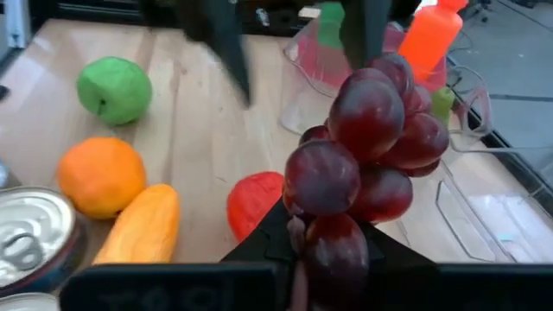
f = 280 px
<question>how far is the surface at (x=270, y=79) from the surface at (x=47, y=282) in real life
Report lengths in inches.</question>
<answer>15.4in</answer>
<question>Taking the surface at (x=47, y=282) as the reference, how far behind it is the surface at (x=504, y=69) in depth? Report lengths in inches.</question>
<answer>114.8in</answer>
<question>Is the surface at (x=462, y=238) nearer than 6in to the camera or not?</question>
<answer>No</answer>
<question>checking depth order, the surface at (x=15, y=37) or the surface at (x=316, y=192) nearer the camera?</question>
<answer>The surface at (x=316, y=192)</answer>
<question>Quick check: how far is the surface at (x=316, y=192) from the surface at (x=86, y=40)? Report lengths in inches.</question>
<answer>22.4in</answer>
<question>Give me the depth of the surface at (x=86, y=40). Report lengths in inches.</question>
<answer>18.6in</answer>
